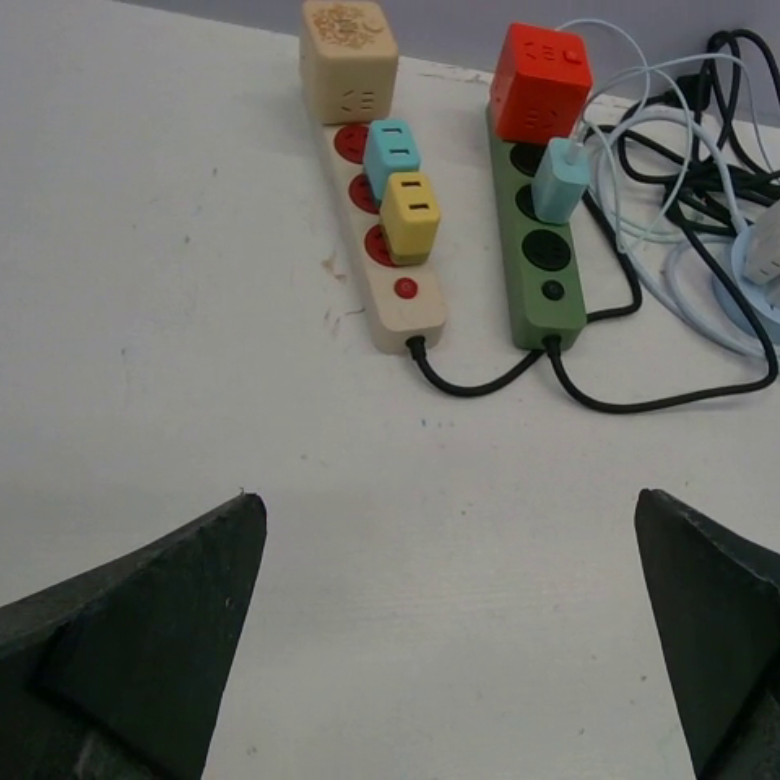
Prompt: If the arm must grab whichever item is horizontally nearer the left edge of the image, which does it take, the yellow plug at (x=408, y=218) or the green strip at (x=538, y=268)?
Response: the yellow plug

Prompt: A vertical partition drawn in the image halfway between the red cube at (x=543, y=82) and the yellow plug at (x=408, y=218) splits the picture in two. Which part holds the red cube at (x=543, y=82): left or right?
Response: right

Prompt: If a sideways scanning beam hits the red cube at (x=543, y=82) after the beige cube at (x=348, y=59), is it travelling toward the left or right?
Response: right

